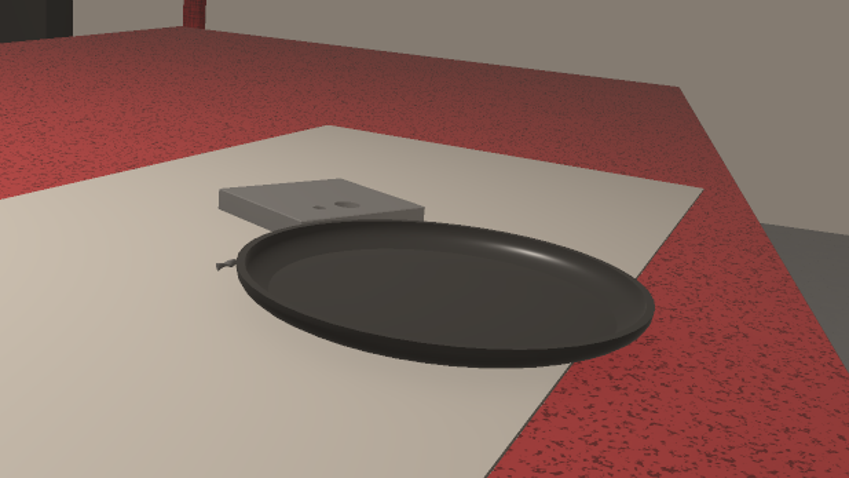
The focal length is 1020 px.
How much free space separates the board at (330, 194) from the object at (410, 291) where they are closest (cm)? 1.5cm
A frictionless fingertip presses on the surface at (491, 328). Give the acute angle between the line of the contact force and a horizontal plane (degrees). 90°
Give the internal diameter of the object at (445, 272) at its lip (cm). 15.6cm
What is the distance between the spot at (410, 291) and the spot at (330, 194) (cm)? 13.3cm
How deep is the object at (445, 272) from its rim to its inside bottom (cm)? 1.1cm
